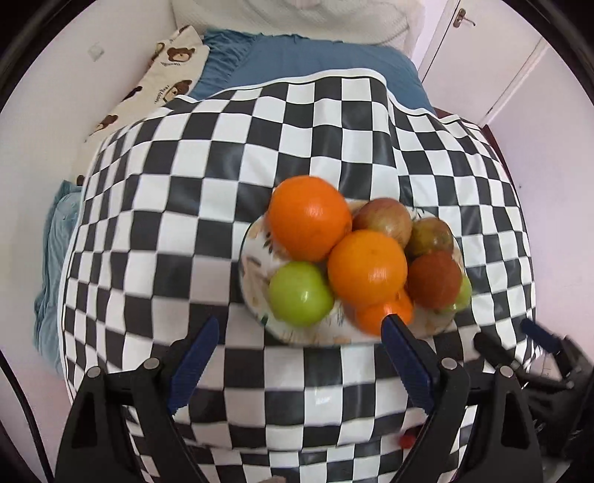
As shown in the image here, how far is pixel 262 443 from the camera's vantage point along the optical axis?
0.177m

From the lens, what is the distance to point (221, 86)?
756 mm

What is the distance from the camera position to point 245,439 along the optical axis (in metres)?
0.174

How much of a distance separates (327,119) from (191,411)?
0.362 metres

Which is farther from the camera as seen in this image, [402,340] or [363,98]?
[363,98]

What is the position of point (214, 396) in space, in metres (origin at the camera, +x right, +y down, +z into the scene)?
(-0.082, 0.139, 0.176)

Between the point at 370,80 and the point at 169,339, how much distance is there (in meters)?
0.390

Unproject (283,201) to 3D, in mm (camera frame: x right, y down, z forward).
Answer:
(-13, -42, 186)

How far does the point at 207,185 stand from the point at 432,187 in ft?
0.934

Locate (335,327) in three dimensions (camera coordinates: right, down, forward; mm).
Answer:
(36, 76, 218)

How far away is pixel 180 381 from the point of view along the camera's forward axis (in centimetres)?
7.1

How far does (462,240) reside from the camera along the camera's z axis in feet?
0.863

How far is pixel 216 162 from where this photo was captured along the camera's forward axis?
0.720 feet

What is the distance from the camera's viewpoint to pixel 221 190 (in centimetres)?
22.4

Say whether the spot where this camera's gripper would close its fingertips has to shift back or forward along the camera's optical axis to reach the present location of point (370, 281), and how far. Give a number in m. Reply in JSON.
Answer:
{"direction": "forward", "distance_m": 0.037}

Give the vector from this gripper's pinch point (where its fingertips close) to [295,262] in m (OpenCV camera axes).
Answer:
(-0.003, -0.026, 0.072)

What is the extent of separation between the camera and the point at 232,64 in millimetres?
801

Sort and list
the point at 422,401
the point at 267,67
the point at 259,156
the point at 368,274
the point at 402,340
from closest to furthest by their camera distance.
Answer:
the point at 422,401 < the point at 402,340 < the point at 368,274 < the point at 259,156 < the point at 267,67

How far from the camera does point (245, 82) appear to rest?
76.2cm

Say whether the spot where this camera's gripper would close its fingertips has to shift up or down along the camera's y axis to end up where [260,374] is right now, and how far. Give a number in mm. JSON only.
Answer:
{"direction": "down", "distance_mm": 83}

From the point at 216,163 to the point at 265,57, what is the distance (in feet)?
3.500

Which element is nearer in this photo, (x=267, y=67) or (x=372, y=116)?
(x=372, y=116)

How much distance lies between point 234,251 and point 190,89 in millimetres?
985

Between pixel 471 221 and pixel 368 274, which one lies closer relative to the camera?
pixel 368 274

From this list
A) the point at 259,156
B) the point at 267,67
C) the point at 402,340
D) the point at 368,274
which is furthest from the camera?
the point at 267,67

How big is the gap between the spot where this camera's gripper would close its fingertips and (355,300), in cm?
6.7

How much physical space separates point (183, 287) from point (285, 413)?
0.522ft
